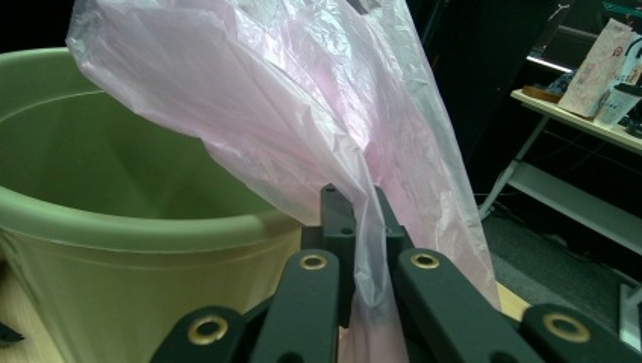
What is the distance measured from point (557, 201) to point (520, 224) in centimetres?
30.2

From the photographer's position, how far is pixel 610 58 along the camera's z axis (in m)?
1.116

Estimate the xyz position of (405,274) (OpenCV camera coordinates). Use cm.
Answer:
(1.7, 1.9, 6.6)

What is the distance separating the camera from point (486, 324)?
0.052 meters

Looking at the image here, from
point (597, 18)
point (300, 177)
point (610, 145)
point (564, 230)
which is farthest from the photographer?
point (564, 230)

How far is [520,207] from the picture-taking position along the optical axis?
1.911m

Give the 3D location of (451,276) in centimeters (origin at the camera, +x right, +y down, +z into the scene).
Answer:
(2.6, 1.9, 6.4)

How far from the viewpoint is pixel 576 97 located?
1203mm

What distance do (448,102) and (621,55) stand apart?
0.741m

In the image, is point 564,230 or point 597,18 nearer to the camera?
point 597,18

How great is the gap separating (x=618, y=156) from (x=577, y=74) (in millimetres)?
603

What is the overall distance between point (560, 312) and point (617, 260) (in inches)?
88.17

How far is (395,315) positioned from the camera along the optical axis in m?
0.074

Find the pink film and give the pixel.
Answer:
(318, 136)

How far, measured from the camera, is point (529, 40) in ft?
4.412

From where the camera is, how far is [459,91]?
66.34 inches

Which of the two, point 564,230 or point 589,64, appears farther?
point 564,230

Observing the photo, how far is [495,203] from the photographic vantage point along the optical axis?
6.337 feet
